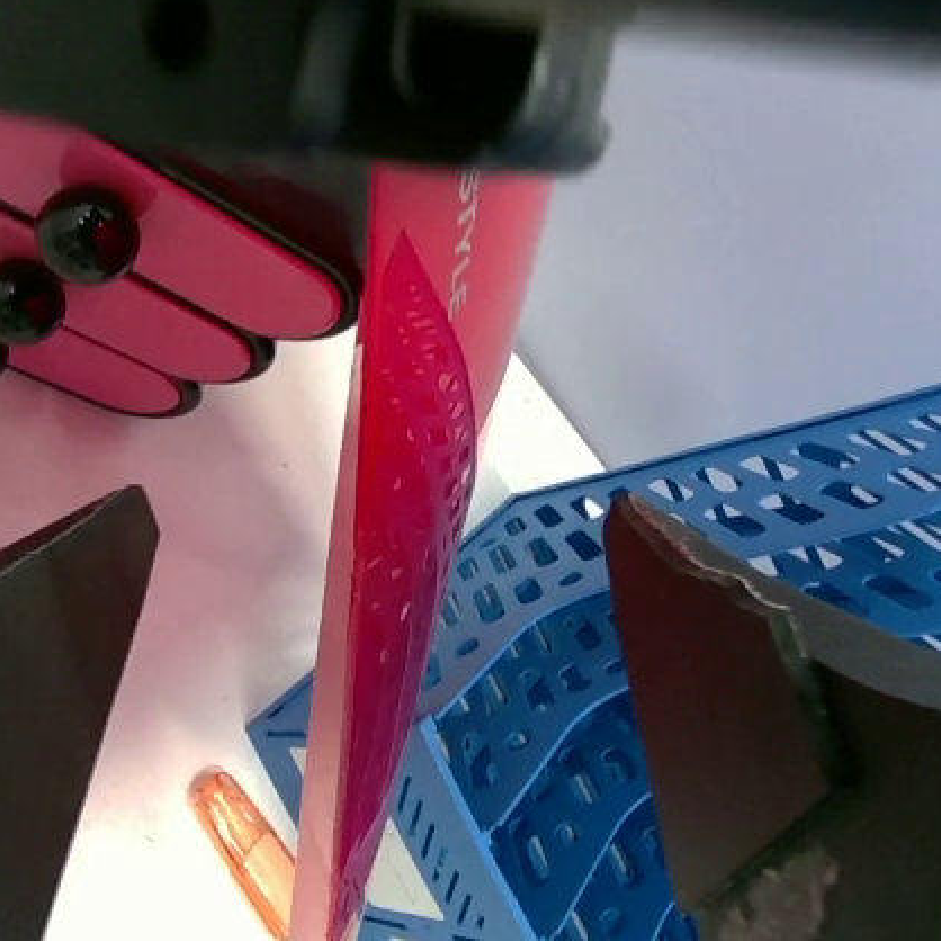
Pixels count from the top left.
Give the horizontal offset in the image from the fingertips to the orange-tipped marker.
Options: right 65 millimeters | left 65 millimeters
Answer:
left 65 millimeters
